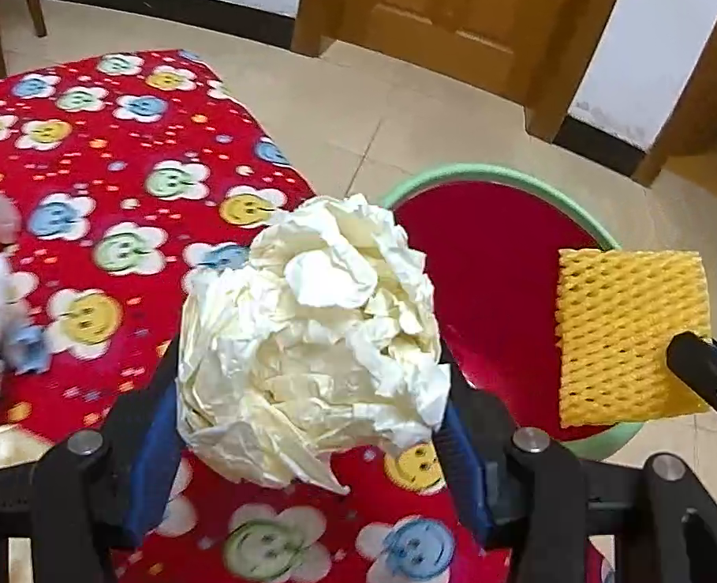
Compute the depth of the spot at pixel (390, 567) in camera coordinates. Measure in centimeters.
16.2 centimetres
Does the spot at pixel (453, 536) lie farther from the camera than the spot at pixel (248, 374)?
yes
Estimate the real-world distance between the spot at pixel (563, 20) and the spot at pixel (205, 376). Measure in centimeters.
175.1 centimetres
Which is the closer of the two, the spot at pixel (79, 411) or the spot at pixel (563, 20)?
the spot at pixel (79, 411)
